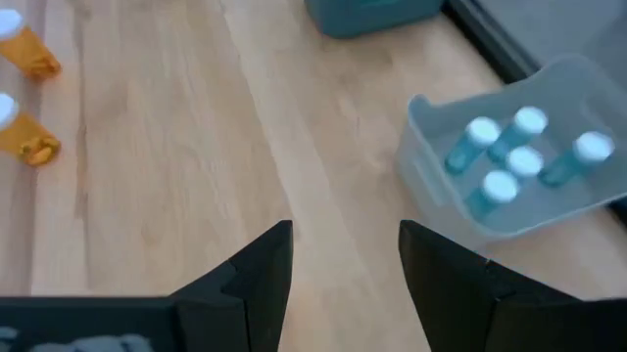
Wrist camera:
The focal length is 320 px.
Seen through the front of a slide of this image, which side holds the grey bin located at <569, 89>, left or right?
right
Turning the photo upside down by flipping it top to bottom, on which side would the grey bin located at <569, 89> appear, left or right?
right
If the centre marker had to be moved to sit on the white-capped bottle located at <530, 121>, should the marker go right or left?
right
